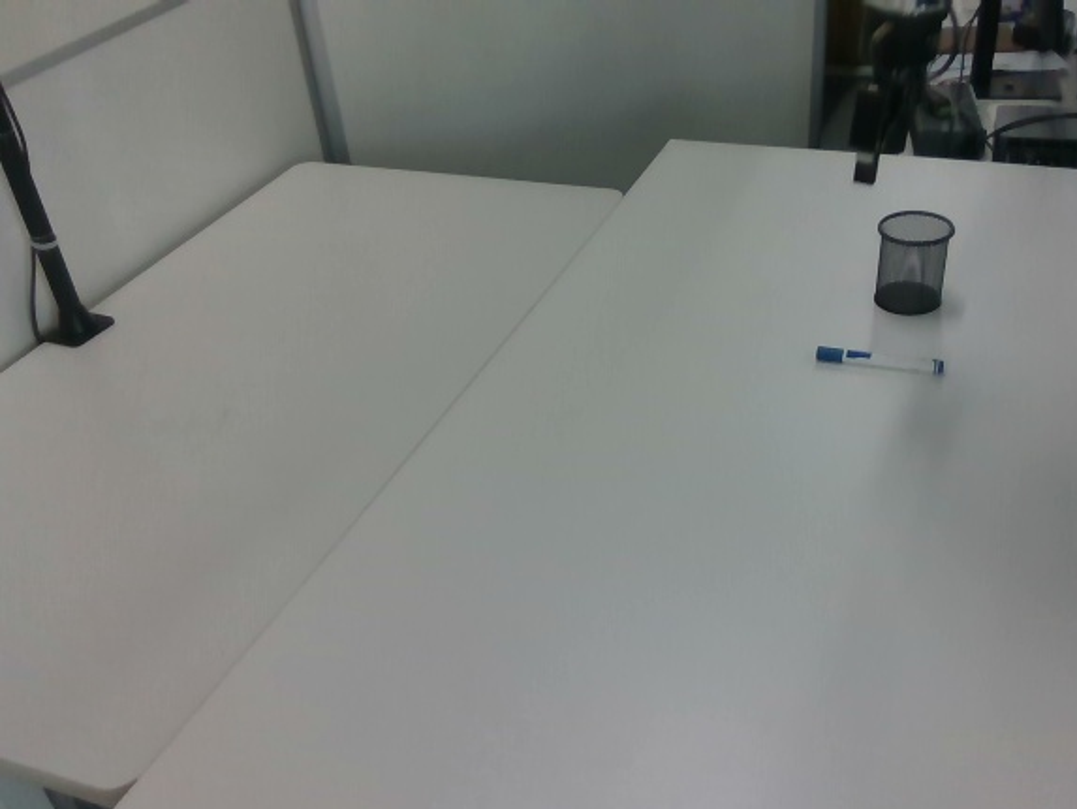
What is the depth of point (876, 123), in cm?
108.1
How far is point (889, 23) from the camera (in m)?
1.075
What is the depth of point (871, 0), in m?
1.054
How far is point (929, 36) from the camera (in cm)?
106.7
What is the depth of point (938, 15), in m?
1.071
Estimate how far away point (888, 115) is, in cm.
111.9
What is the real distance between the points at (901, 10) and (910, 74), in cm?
9.1
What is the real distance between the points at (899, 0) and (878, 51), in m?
0.053
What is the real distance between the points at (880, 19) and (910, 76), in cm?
8.9
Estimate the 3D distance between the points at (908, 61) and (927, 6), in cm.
5.2
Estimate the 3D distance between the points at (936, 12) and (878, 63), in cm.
7.1
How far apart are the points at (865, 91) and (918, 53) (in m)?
0.059
